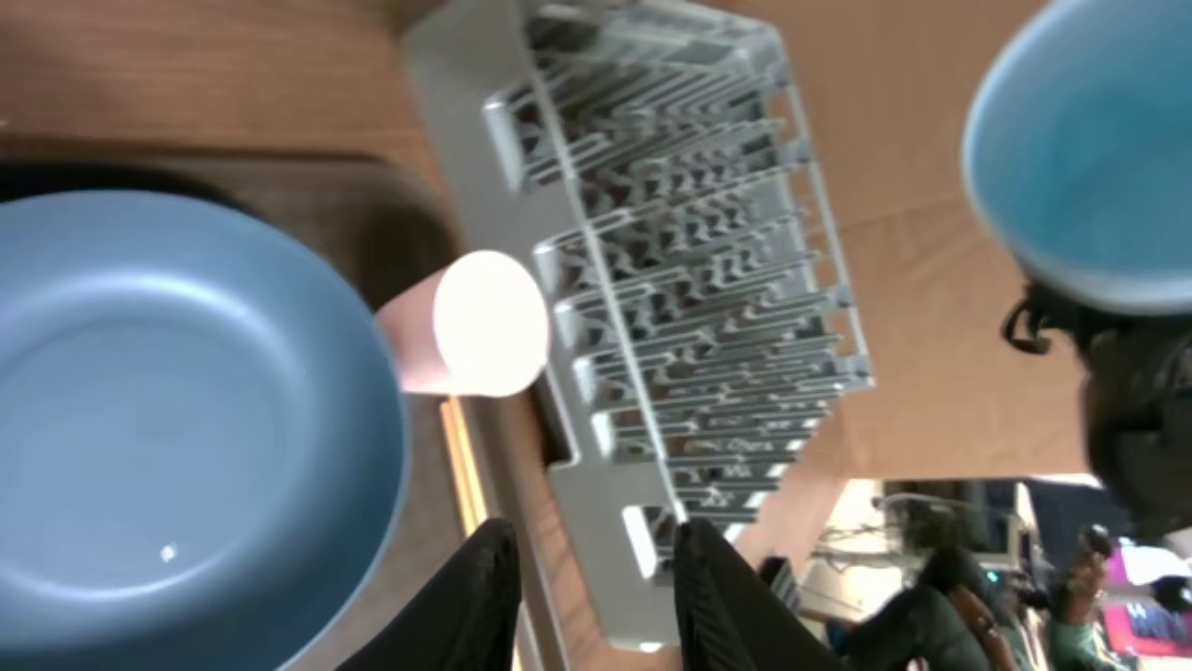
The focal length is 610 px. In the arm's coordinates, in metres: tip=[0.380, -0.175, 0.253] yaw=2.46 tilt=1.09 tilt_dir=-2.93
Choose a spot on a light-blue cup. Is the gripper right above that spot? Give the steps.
Light-blue cup: at (1114, 233)
Spot straight below the gripper: (130, 528)
Error right in the image: about 0.201 m
Error up in the image: about 0.110 m
Image right, in the arm's axes = (cos(yaw), sin(yaw)) = (cos(2.46), sin(2.46)) = (-0.777, 0.630)
Image up, in the arm's axes = (-sin(yaw), cos(yaw)) = (-0.630, -0.777)
Move = error right * image right + error up * image up = 0.201 * (-0.777, 0.630) + 0.110 * (-0.630, -0.777) = (-0.225, 0.041) m
New position = tip + move = (0.380, -0.175) + (-0.225, 0.041) = (0.155, -0.134) m
Length of the move = sqrt((-0.225)^2 + 0.041^2) = 0.229 m
Lined up (within 0.02 m)? 0.229 >= 0.02, so no
